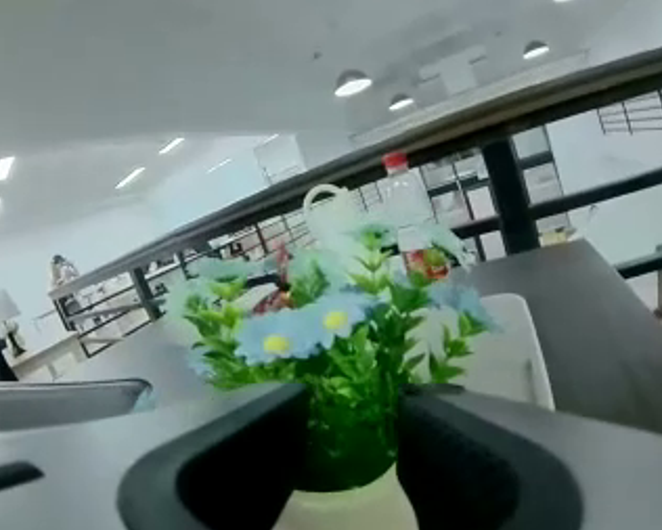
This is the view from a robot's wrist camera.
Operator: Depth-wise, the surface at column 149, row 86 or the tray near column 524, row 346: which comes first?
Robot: The tray near column 524, row 346 is in front.
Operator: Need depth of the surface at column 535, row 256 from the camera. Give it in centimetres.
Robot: Roughly 46.0 cm from the viewpoint.
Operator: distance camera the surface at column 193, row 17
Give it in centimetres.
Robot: Roughly 271.1 cm from the viewpoint.
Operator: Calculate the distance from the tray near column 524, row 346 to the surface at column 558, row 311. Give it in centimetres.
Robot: Somewhere around 8.9 cm.
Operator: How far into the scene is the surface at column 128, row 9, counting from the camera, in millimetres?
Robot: Maybe 2174 mm.
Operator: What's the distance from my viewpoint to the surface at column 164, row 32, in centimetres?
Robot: 258.7 cm, roughly.
